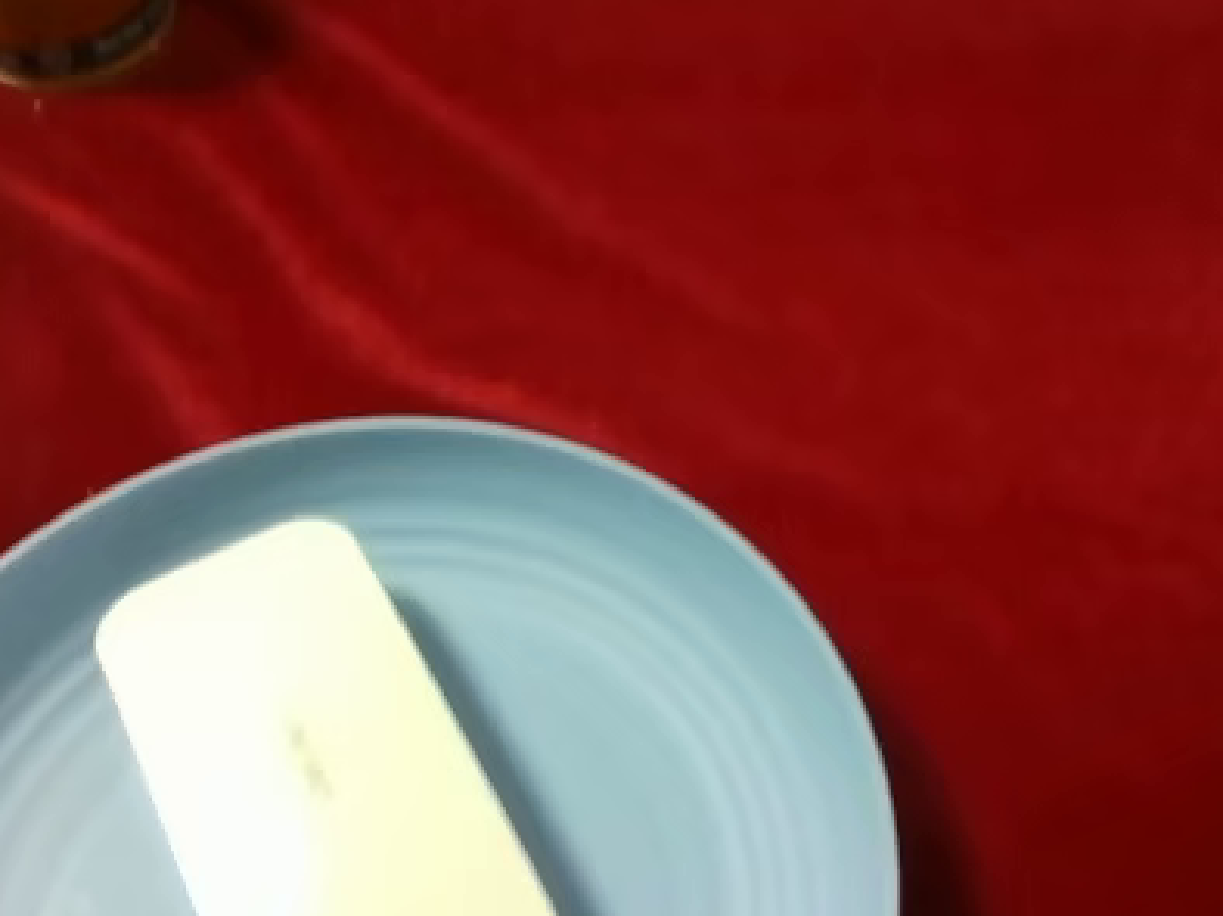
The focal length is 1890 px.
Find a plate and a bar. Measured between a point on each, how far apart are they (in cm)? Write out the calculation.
Plate: at (740, 703), depth ≈ 40.8 cm
Bar: at (327, 808), depth ≈ 38.3 cm
Offset across the image ≈ 8.6 cm
Depth offset = 40.8 - 38.3 = 2.5 cm
Straight-line distance = sqrt(offset across the image^2 + depth offset^2) = sqrt(8.6^2 + 2.5^2) = 9.0 cm
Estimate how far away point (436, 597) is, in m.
0.438
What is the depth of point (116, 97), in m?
0.557
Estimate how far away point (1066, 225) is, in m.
0.507
